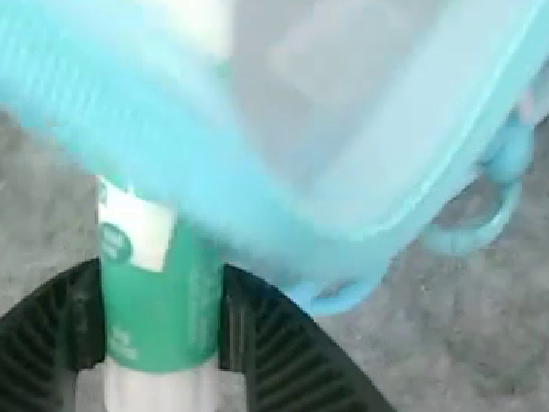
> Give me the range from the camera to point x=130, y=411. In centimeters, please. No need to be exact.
about 12 centimeters
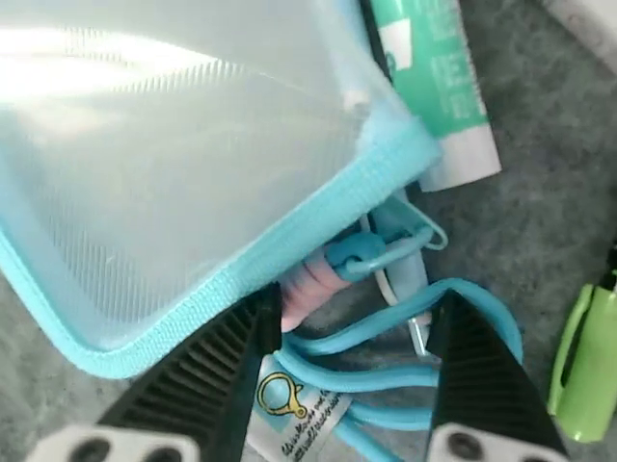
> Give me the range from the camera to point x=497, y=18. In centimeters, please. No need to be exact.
about 11 centimeters
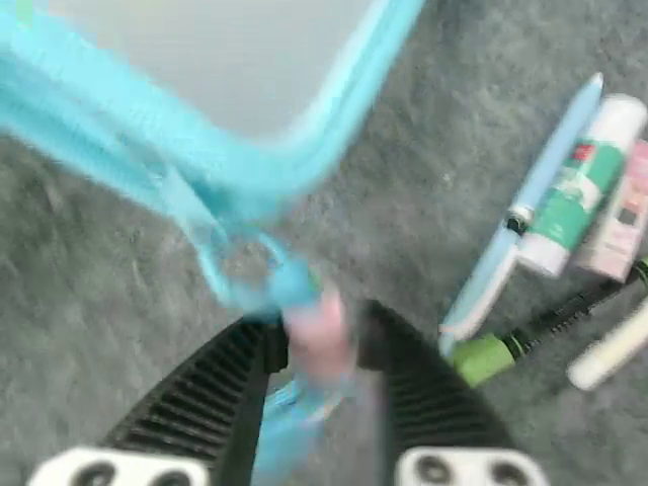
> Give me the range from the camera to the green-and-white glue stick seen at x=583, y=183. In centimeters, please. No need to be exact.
about 20 centimeters
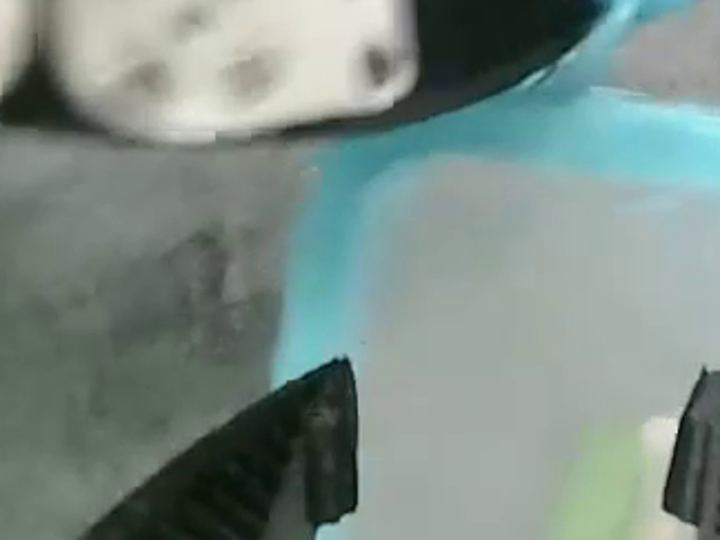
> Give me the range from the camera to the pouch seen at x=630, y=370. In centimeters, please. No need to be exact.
about 27 centimeters
